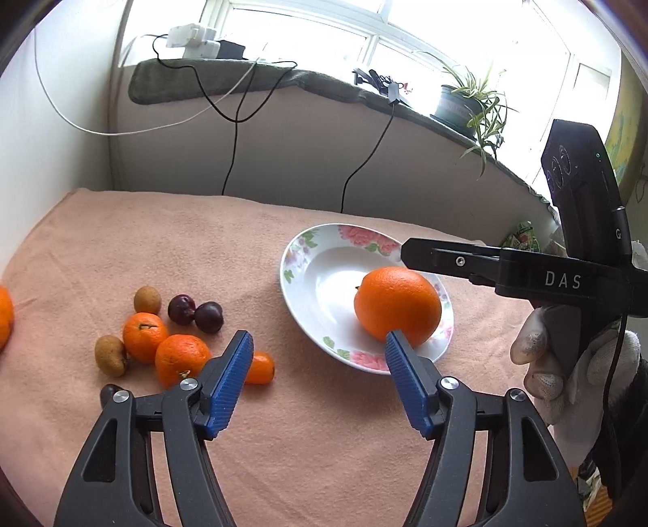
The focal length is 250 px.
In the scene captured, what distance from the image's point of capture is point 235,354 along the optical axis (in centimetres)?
9.3

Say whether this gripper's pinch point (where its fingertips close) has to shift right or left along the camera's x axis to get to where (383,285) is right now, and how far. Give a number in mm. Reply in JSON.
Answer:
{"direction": "right", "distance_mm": 49}

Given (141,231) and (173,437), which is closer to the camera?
(173,437)

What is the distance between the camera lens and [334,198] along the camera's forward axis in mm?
498

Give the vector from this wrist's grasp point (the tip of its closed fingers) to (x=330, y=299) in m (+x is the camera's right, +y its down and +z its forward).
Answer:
(0.011, -0.006, 0.102)

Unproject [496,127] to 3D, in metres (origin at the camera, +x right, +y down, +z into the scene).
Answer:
(0.364, -0.290, 0.349)

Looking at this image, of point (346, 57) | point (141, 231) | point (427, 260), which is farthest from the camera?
point (346, 57)

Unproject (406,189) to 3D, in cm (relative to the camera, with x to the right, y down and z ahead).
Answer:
(19.8, -18.0, 51.7)

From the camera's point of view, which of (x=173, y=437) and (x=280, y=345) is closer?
(x=173, y=437)

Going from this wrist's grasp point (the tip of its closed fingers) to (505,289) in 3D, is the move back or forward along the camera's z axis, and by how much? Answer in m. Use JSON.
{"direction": "back", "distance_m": 0.051}

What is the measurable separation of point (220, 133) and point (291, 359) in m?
0.384

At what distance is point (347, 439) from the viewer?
14.3 cm

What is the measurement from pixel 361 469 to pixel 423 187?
55.5 cm

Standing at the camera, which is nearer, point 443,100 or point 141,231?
point 141,231

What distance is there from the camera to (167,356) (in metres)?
0.123

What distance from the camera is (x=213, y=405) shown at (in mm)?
65

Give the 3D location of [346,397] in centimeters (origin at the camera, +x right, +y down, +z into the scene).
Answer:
(2.1, 9.6, 16.8)

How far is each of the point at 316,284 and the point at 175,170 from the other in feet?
1.211

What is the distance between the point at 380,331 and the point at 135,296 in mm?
195

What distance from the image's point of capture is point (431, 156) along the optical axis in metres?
0.468

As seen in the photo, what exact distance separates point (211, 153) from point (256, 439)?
0.433m

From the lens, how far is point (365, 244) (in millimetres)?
285

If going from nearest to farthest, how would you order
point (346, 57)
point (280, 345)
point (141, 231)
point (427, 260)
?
point (427, 260), point (280, 345), point (141, 231), point (346, 57)

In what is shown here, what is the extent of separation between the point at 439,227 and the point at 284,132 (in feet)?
1.560

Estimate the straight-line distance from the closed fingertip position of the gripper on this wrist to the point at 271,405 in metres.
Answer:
0.070

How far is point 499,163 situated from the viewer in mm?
499

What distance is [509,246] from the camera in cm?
71.1
